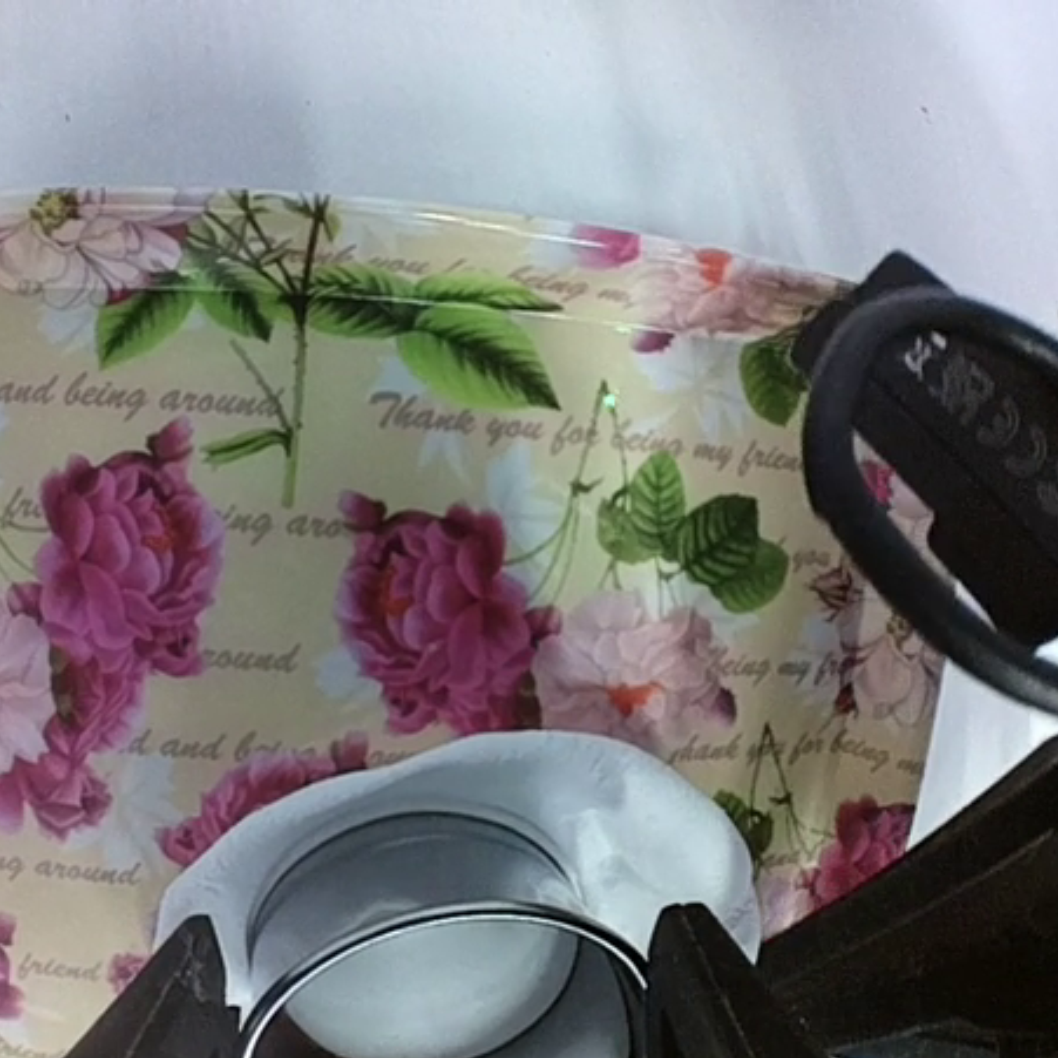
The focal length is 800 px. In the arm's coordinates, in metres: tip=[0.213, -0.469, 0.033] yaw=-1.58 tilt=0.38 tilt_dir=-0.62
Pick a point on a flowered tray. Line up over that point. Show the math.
Flowered tray: pixel (148, 514)
Going straight down, the gripper lands at: (433, 920)
Gap right in the picture ≈ -0.038 m
Gap up in the picture ≈ 0.055 m
Picture right, in the arm's axes = (cos(yaw), sin(yaw)) = (cos(-1.58), sin(-1.58)) = (-0.009, -1.000)
Picture up, in the arm's axes = (-sin(yaw), cos(yaw)) = (1.000, -0.009)
Move = gap right × picture right + gap up × picture up = -0.038 × (-0.009, -1.000) + 0.055 × (1.000, -0.009) = (0.055, 0.038) m
New position = tip + move = (0.213, -0.469) + (0.055, 0.038) = (0.268, -0.431) m
Distance to move = √(0.055² + 0.038²) = 0.067 m
Lined up already (within 0.02 m)? 0.067 ≥ 0.02, so no
